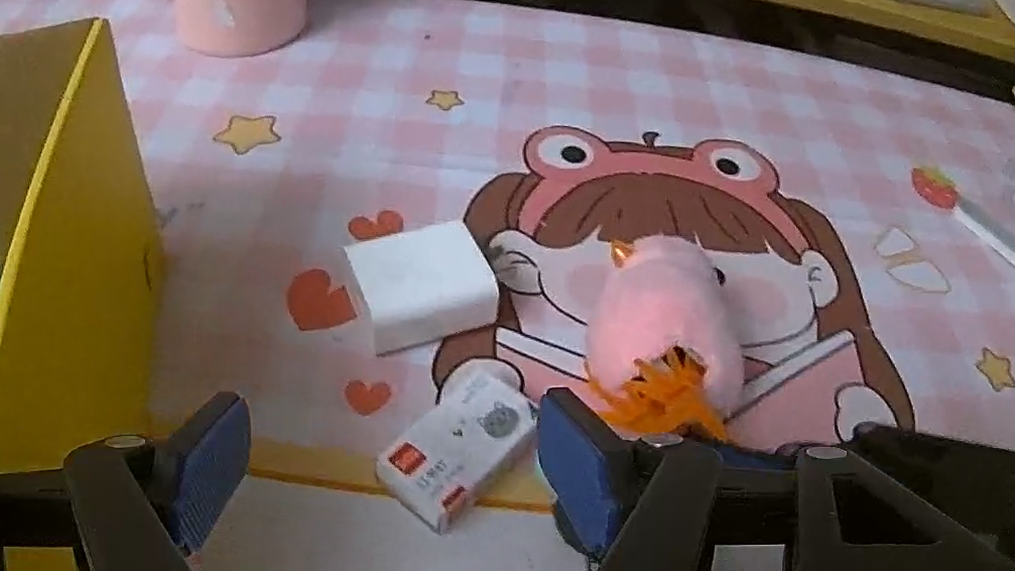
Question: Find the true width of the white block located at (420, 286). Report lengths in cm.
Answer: 5.4

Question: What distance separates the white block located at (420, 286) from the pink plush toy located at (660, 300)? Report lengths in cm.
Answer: 9.0

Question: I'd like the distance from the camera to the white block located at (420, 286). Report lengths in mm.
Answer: 286

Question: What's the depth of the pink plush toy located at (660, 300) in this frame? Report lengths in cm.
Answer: 24.9

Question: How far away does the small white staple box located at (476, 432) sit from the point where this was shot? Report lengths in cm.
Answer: 25.0

